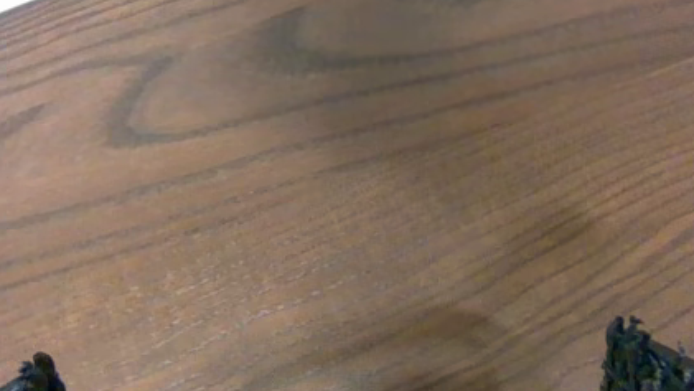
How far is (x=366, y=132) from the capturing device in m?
0.278

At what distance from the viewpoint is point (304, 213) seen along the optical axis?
0.269m

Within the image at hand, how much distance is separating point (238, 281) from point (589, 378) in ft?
0.555

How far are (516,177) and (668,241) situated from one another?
0.245 feet

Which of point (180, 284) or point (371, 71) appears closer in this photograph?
point (180, 284)

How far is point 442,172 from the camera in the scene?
271mm

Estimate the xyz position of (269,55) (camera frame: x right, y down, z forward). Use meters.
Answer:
(-0.043, -0.076, 0.291)

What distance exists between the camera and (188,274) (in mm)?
264

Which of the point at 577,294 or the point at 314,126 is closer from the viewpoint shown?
the point at 577,294

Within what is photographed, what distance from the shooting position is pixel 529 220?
263mm

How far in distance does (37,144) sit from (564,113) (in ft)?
0.918

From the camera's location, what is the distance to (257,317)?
25.8cm

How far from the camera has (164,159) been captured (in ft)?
0.916

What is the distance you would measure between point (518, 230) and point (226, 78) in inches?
6.70

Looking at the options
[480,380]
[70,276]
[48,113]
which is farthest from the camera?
[48,113]

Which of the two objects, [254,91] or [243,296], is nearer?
[243,296]

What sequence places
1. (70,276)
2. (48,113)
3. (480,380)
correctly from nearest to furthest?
(480,380) → (70,276) → (48,113)

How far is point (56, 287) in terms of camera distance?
0.266 m

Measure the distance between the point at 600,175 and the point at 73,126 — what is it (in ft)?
0.904

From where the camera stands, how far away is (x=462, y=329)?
252 mm

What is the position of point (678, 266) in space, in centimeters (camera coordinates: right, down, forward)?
(15.3, 3.3, 25.5)

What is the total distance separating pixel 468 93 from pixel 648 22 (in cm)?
10.0

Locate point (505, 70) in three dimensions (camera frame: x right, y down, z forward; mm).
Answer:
(81, -65, 283)
